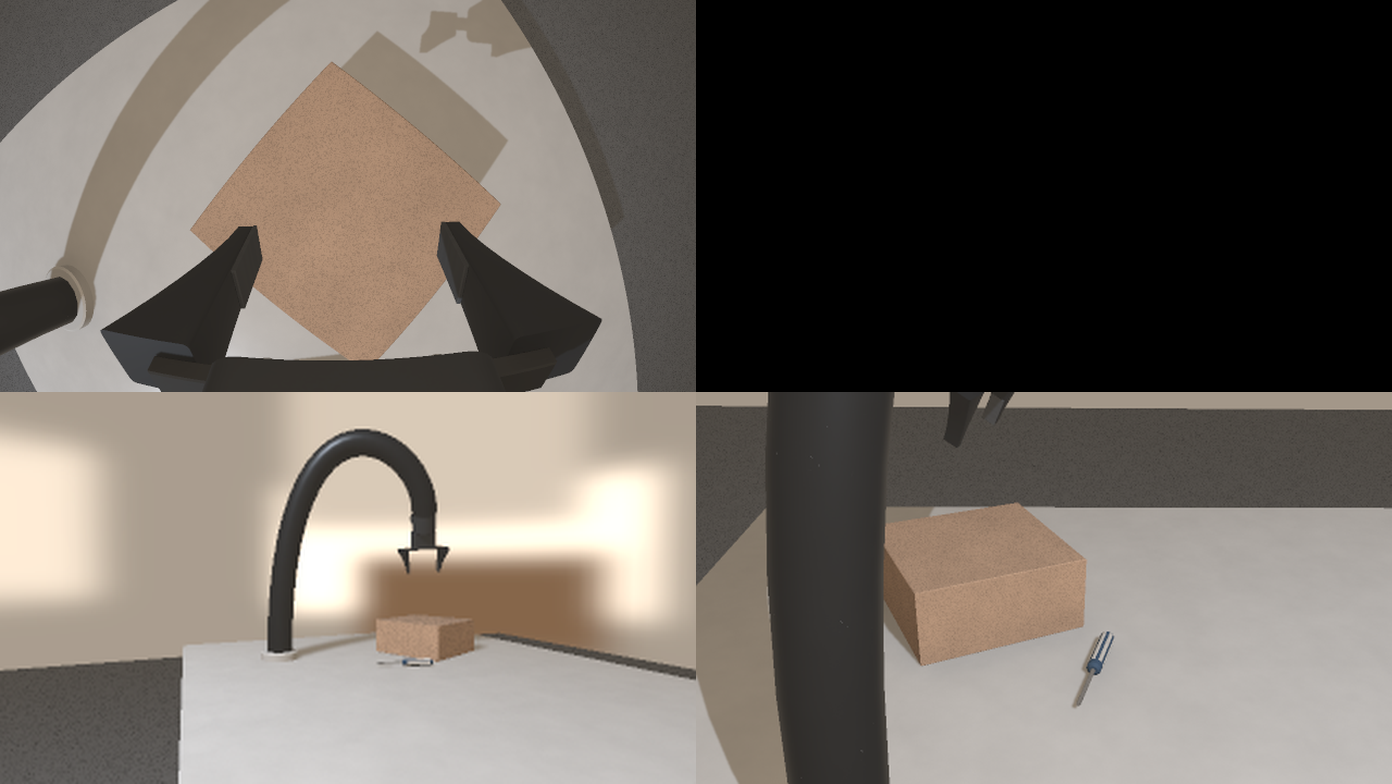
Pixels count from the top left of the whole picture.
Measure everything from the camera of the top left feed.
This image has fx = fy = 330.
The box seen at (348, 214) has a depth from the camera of 261 mm.
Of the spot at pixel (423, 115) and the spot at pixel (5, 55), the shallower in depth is the spot at pixel (423, 115).
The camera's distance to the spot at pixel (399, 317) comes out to 259 mm.
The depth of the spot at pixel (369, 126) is 265 mm.
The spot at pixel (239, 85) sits 348 mm from the camera.
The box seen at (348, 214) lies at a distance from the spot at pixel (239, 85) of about 208 mm.
